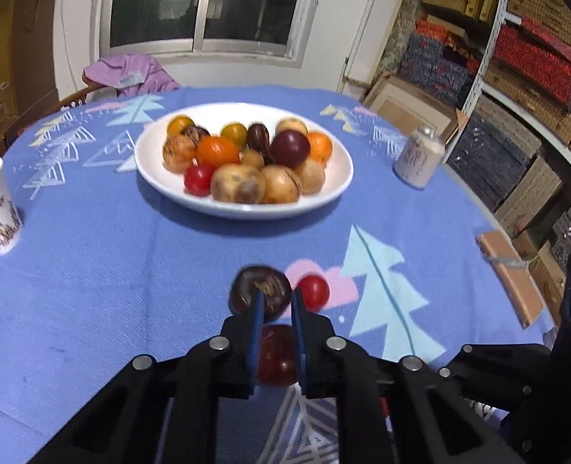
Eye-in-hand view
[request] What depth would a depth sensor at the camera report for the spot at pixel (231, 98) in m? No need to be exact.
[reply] 0.44 m
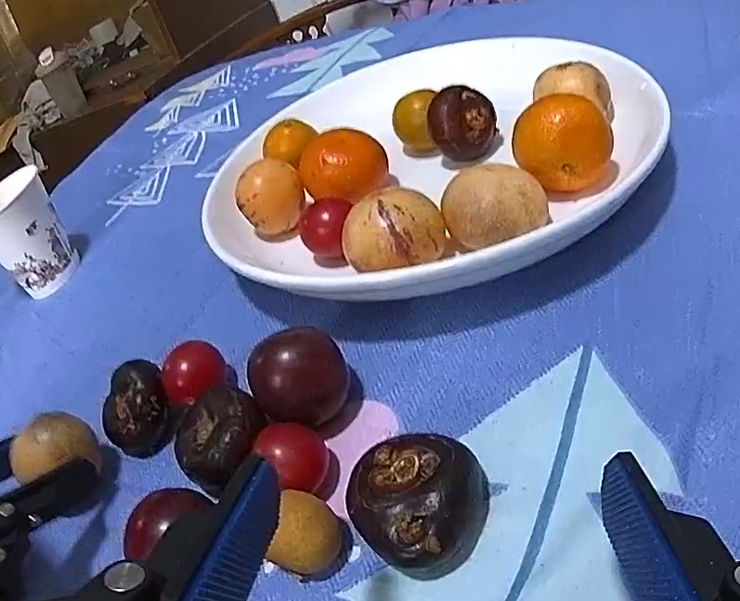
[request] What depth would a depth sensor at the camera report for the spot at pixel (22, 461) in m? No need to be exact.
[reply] 0.21 m
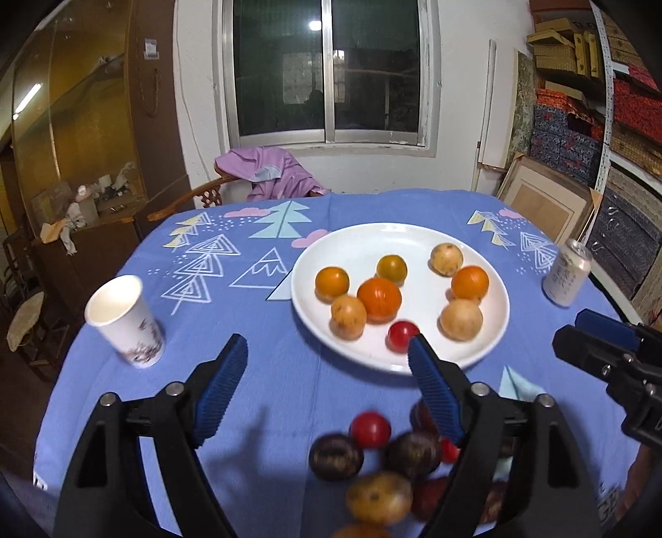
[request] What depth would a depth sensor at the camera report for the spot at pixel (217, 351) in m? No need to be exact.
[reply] 0.24 m
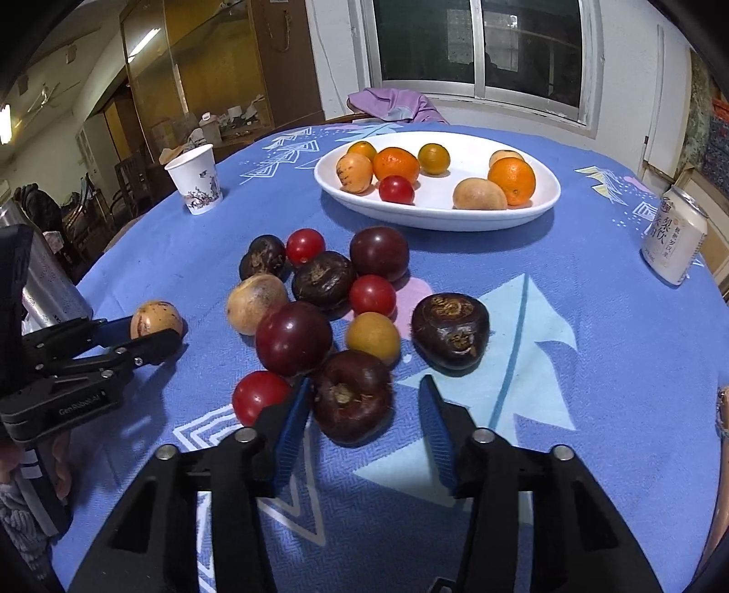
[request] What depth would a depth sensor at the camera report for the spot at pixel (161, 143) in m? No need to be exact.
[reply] 1.23 m
